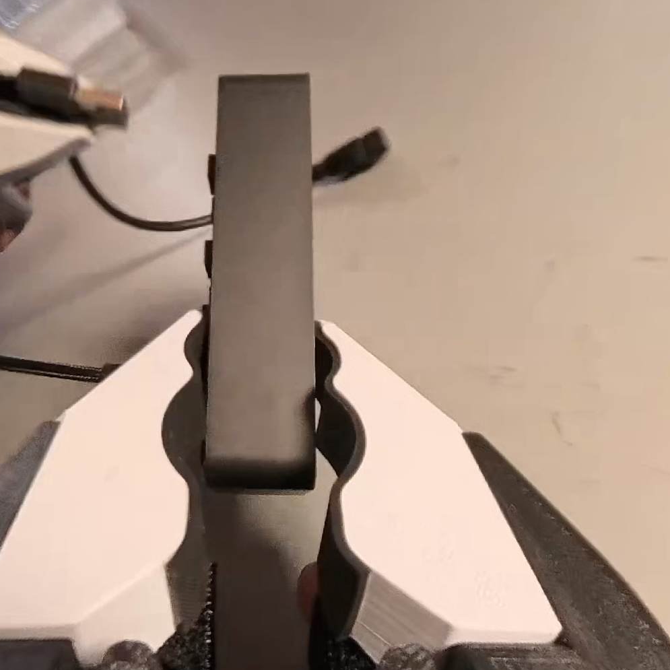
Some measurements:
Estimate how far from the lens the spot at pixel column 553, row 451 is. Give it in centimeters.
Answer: approx. 17.0 cm
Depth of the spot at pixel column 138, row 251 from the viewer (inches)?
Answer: approx. 11.5 in
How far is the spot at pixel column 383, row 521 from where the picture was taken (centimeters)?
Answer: approx. 7.8 cm
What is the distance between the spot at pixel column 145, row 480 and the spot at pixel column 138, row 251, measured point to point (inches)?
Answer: approx. 9.3 in
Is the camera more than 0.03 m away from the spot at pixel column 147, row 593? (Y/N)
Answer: Y
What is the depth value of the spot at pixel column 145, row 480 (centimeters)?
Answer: approx. 7.9 cm
